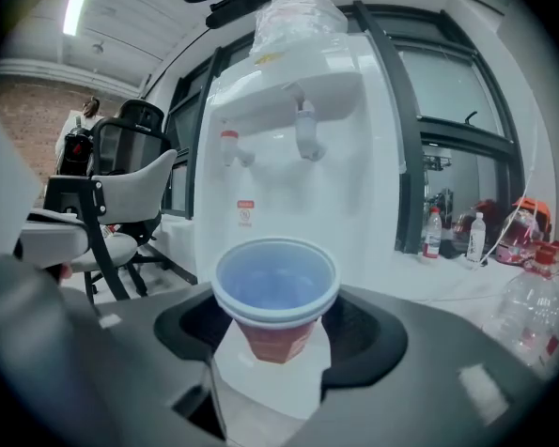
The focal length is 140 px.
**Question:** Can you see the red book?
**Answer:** No

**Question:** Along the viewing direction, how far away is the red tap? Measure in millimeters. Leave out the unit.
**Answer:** 170

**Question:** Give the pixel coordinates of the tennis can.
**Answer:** Not in frame

